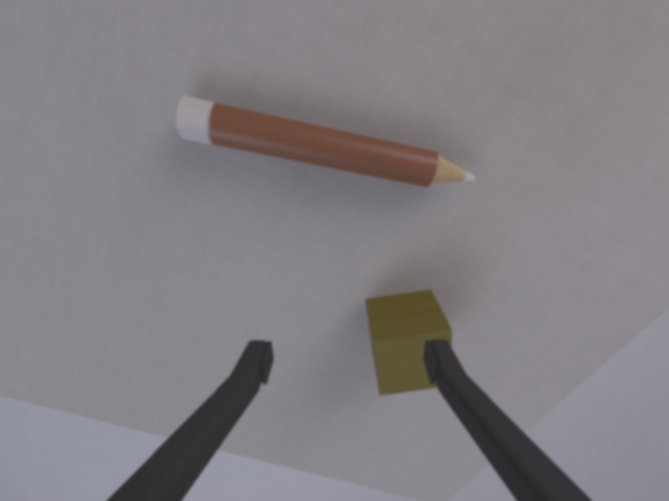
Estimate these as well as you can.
how do i move the hand so it points straight at the marker, left/right and up/down
In m, please.
Answer:
0.015 m to the left; 0.077 m up
Operator question: is the cube on the right of the gripper? Reply YES or NO.
Answer:
YES
What's the approach distance from the fingertips to point <136, 392>? In m, please.
Answer:
0.059 m
Q: Based on the wrist camera image, which vertical direction must the end effector shift to point directly at point <136, 392>?
Answer:
down
Along the gripper's forward direction, how far do the fingertips have left to the cube? In m, please.
Answer:
0.025 m
Quick check: fingertips to the marker, along the approach axis, how far? In m, please.
Answer:
0.045 m
Determine whether point <520, 418> is within 0.4 m of the end-effector fingertips. Reply YES or NO.
Answer:
YES
